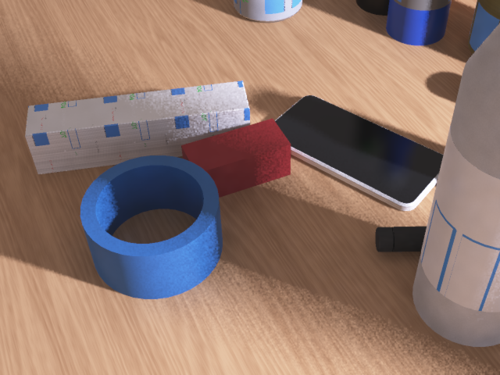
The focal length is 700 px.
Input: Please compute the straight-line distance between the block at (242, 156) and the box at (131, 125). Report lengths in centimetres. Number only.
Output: 9.5
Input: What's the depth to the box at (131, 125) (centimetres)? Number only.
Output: 56.0
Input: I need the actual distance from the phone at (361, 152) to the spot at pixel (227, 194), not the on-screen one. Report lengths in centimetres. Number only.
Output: 11.7
